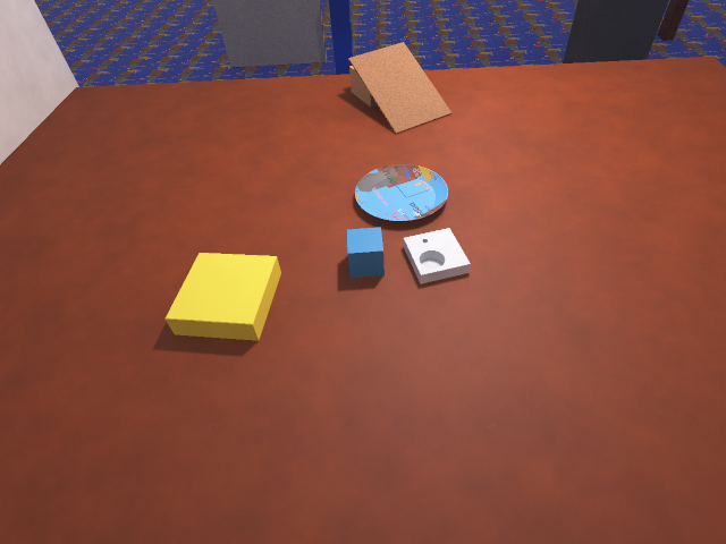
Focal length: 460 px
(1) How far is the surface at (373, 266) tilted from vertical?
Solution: Approx. 0 degrees.
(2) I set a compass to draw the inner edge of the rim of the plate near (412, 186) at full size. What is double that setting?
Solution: Approx. 5.3 in.
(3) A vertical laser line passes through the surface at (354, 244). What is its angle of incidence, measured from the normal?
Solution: Approx. 0 degrees.
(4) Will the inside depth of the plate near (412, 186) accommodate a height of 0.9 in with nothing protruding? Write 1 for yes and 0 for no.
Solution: 0
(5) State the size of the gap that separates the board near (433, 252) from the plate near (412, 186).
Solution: Approx. 1.3 in.
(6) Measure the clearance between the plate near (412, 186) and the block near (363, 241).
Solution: Approx. 1.9 in.
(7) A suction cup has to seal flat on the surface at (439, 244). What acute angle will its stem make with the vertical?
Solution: Approx. 0 degrees.
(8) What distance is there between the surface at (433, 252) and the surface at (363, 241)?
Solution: Approx. 3.7 in.
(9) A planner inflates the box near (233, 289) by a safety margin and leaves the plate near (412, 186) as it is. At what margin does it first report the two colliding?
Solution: Approx. 5.9 in.
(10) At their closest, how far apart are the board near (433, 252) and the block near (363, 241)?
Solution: Approx. 1.2 in.
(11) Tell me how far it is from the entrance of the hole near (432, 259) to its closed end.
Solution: Approx. 0.5 in.
